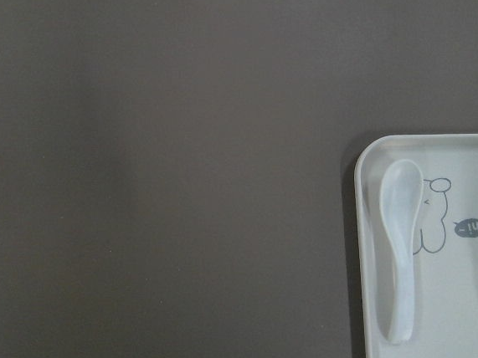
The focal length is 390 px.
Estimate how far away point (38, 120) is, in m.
0.306
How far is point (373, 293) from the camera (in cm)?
31.8
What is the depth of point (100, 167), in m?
0.307
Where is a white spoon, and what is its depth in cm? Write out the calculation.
Location: (401, 186)
Endpoints: (391, 342), (403, 160)
Apparent size = √((403 − 391)² + (342 − 160)²) = 182 px
Physical size ≈ 14.5 cm
Depth = focal length × physical size / apparent size = 390 × 14.5 / 182 = 31.1 cm
